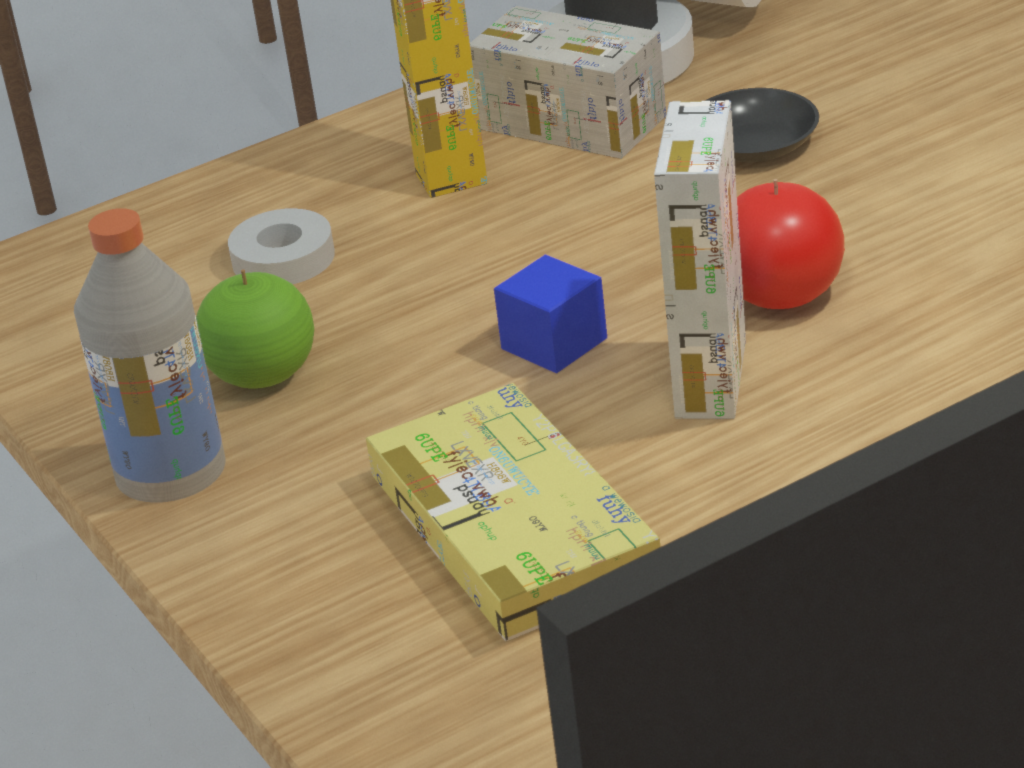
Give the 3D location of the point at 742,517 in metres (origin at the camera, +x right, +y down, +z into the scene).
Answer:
(0.086, 0.050, 0.936)

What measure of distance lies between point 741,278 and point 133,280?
1.255ft

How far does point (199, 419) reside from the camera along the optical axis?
1511mm

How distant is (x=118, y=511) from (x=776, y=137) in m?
0.573

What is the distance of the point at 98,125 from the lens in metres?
3.675

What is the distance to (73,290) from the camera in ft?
5.714

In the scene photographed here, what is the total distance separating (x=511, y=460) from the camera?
1.474m

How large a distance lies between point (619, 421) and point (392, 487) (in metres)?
0.152

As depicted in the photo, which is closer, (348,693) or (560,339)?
(348,693)

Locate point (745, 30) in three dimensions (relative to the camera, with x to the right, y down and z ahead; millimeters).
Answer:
(182, -276, 1955)

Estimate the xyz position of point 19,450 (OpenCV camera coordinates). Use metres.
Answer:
(-0.316, 0.043, 1.607)

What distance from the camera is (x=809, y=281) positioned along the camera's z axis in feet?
5.215

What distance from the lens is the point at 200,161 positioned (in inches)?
139.86

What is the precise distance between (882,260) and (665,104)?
0.852 ft

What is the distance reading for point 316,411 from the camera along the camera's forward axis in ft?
5.214

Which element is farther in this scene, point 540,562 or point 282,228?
point 282,228

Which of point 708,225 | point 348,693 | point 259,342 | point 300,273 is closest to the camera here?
point 348,693

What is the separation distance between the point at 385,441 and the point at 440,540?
9.4 centimetres

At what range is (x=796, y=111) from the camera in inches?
71.43

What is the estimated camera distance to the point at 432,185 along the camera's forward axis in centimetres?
178.8

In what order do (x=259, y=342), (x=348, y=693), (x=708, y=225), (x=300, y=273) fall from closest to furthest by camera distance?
(x=348, y=693) → (x=708, y=225) → (x=259, y=342) → (x=300, y=273)

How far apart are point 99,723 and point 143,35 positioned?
1597 millimetres

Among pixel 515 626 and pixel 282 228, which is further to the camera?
pixel 282 228
